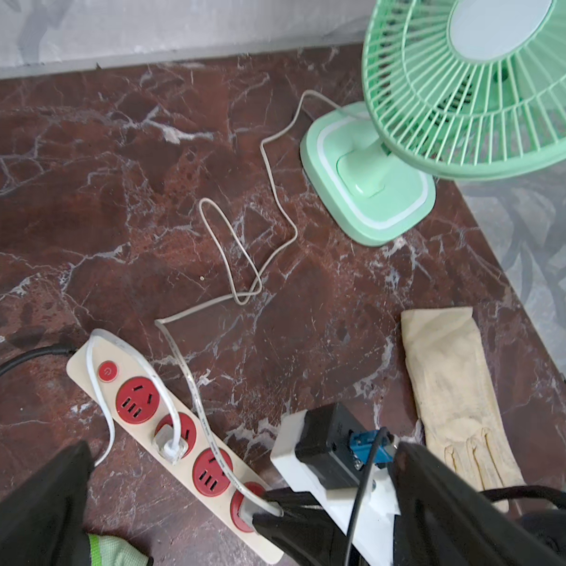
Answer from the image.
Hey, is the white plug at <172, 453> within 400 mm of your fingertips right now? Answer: yep
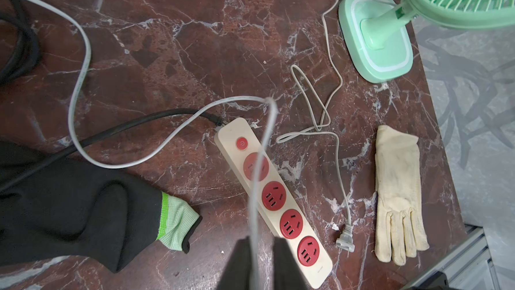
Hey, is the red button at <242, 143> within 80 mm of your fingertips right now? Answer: nope
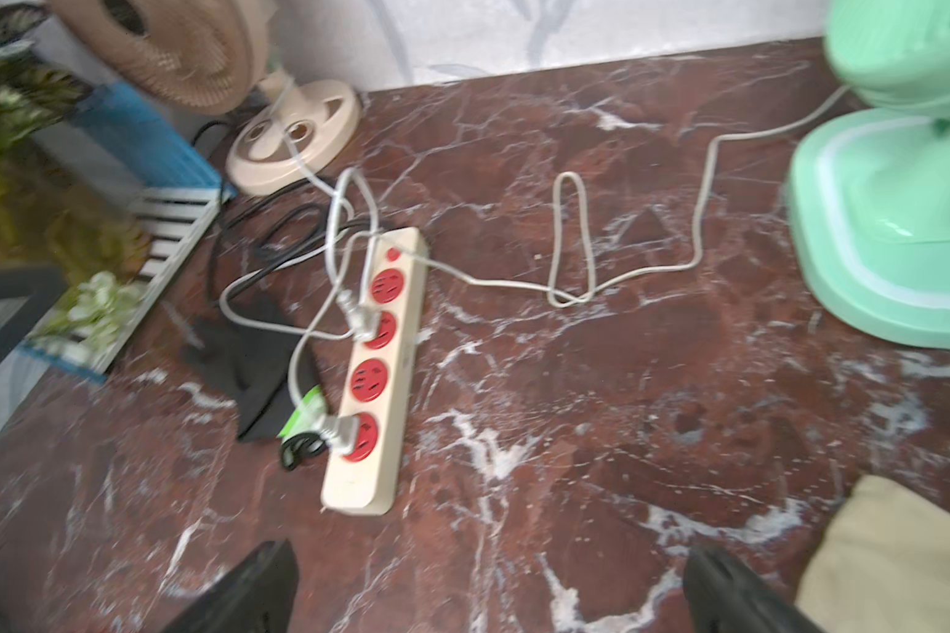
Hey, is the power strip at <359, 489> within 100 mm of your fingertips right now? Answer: nope
